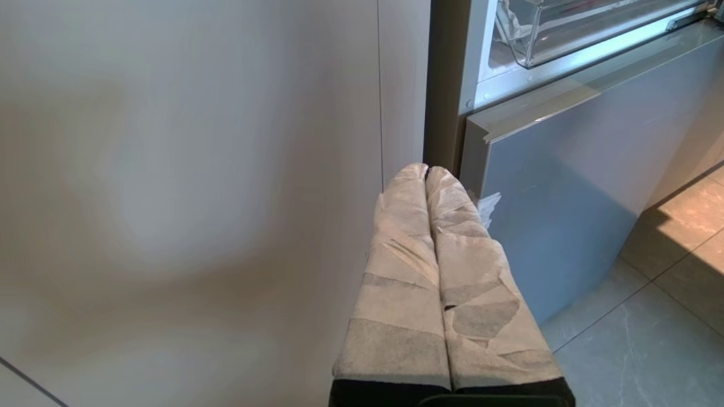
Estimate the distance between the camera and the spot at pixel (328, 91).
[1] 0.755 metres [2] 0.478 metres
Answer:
[2] 0.478 metres
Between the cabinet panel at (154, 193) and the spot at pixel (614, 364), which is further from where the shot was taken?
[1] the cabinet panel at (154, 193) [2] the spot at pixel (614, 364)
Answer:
[2] the spot at pixel (614, 364)
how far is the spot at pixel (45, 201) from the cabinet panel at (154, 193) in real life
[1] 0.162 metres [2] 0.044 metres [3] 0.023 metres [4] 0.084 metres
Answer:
[4] 0.084 metres
